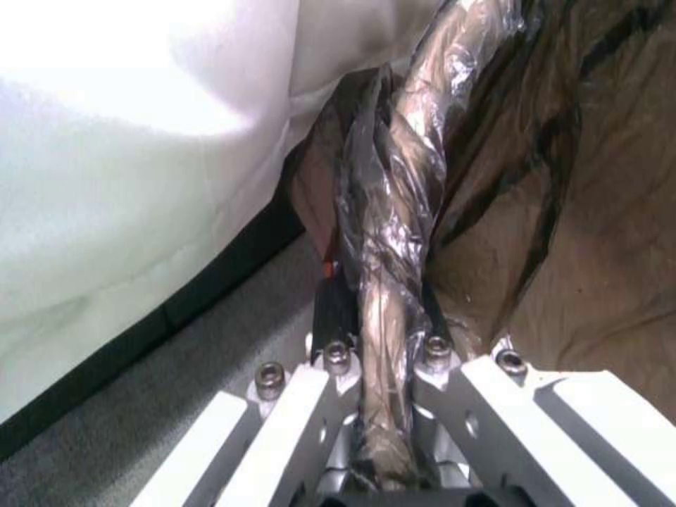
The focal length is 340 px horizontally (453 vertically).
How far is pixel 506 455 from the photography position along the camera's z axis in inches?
2.76

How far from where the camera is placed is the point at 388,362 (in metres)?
0.102

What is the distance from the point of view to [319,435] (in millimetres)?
84

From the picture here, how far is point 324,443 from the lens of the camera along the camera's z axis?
0.087 meters

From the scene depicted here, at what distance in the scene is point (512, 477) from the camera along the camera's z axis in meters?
0.069

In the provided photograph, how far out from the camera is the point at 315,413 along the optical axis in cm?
8.1

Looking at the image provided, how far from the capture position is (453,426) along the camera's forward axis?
0.289ft

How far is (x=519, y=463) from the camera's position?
0.219 feet

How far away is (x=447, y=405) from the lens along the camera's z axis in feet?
0.294

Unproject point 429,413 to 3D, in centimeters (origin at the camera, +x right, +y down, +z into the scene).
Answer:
(2.7, 3.3, 9.7)

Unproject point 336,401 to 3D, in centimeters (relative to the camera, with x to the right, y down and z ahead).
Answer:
(0.0, 2.9, 9.3)

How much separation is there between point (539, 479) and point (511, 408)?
0.038 feet

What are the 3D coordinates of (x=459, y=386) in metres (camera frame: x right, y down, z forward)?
(0.030, 0.024, 0.084)
